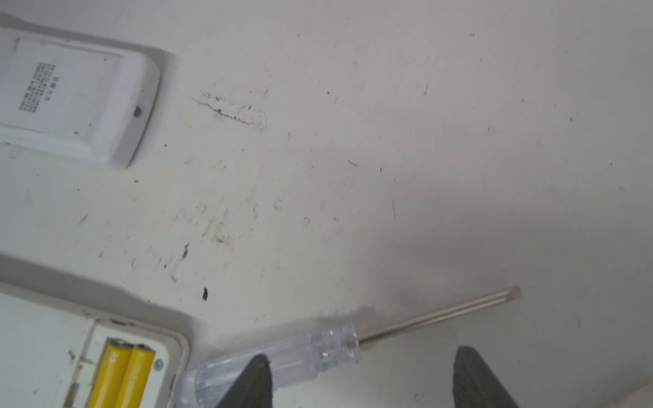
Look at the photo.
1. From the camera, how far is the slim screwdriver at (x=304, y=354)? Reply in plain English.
The range from the camera to the slim screwdriver at (x=304, y=354) is 149 mm.
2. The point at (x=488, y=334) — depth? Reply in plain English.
The point at (x=488, y=334) is at a depth of 142 mm.
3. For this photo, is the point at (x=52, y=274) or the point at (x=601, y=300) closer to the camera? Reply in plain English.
Between the point at (x=52, y=274) and the point at (x=601, y=300), the one that comes first in depth is the point at (x=601, y=300).
